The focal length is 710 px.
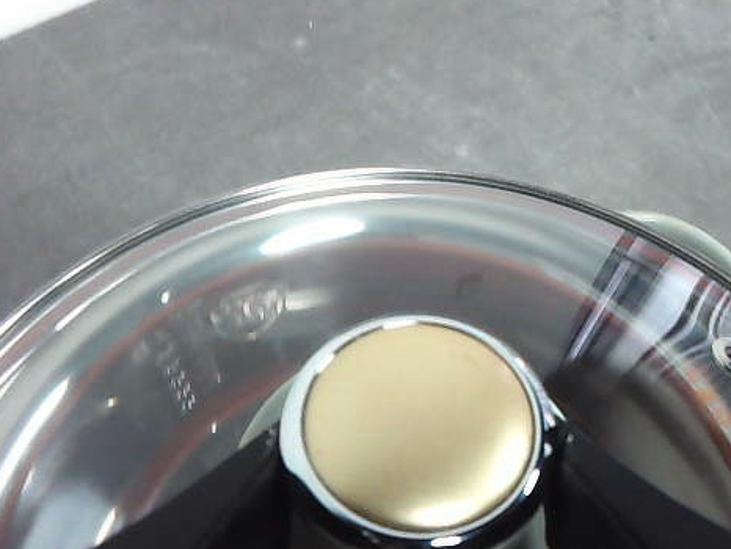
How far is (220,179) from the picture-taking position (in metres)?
0.43

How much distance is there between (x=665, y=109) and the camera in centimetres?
47.0

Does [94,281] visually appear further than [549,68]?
No

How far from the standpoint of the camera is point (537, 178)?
435mm

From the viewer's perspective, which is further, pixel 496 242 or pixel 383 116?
pixel 383 116

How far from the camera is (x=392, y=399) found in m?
0.11

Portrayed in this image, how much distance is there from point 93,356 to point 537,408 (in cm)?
11.9

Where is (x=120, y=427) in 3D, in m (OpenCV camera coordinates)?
(-0.061, 0.038, 0.183)

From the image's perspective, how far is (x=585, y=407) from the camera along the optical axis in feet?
0.60

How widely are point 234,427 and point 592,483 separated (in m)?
0.12

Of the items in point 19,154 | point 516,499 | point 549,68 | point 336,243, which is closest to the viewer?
point 516,499

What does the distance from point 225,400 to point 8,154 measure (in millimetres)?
319

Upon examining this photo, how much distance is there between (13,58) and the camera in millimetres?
491

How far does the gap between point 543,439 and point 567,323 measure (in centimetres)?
8.2

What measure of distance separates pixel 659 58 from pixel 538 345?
0.39 meters

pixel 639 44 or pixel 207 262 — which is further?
pixel 639 44

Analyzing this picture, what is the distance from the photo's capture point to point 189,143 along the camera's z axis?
448mm

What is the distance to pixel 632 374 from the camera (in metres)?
0.18

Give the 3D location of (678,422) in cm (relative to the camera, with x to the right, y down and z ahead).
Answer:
(7.6, 3.6, 16.8)

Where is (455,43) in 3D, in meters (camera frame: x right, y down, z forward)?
(0.064, -0.164, 0.508)

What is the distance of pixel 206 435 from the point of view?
19.1cm

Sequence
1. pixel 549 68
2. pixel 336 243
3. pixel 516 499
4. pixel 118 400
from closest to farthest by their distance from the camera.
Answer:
pixel 516 499
pixel 118 400
pixel 336 243
pixel 549 68

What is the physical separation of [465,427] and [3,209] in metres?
0.38
